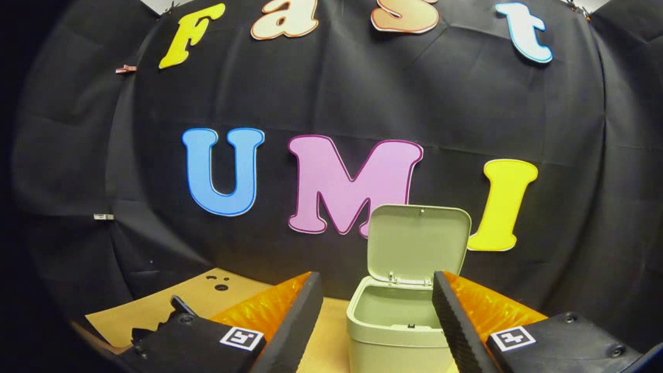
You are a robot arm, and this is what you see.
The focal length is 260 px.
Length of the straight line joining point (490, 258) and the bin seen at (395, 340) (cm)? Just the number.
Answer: 47.3
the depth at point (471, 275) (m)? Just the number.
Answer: 0.612
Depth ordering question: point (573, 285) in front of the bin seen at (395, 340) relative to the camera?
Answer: No
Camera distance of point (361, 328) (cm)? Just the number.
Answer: 30.3
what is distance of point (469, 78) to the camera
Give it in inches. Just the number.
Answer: 20.1
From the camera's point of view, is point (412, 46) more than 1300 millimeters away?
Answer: No
